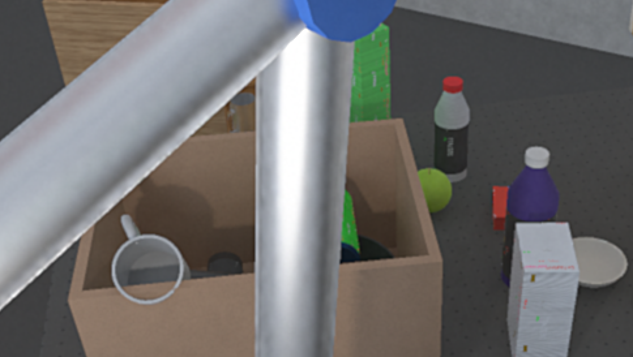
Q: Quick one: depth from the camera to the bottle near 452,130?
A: Around 140.6 cm.
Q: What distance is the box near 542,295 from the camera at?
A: Around 104.4 cm.
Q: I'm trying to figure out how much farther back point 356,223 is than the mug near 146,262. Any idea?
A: Around 23.7 cm.
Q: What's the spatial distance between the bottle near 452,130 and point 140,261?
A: Around 56.6 cm.
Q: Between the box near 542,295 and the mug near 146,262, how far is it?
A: Around 46.6 cm.
